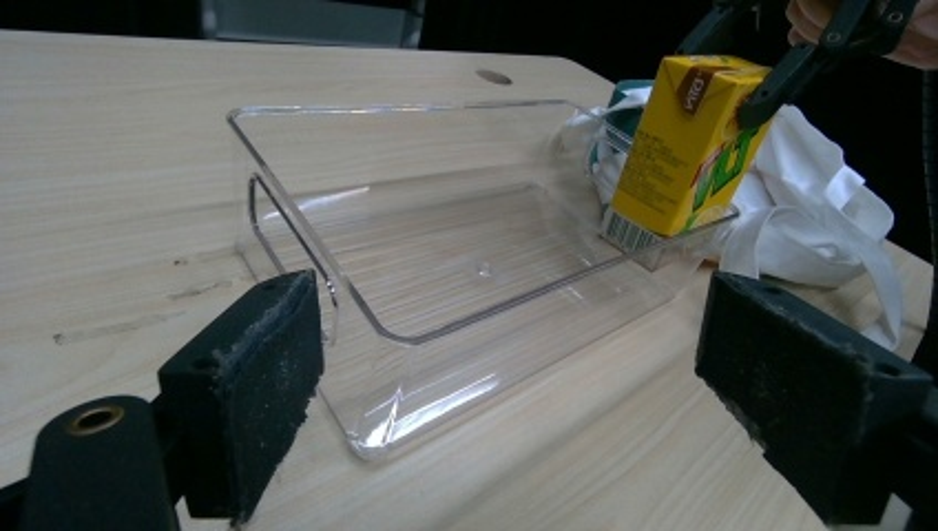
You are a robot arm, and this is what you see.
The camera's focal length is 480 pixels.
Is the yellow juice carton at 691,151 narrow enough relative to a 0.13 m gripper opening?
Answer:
Yep
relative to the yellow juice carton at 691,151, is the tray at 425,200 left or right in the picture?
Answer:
Left
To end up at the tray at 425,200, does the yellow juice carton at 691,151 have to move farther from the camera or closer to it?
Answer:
Farther
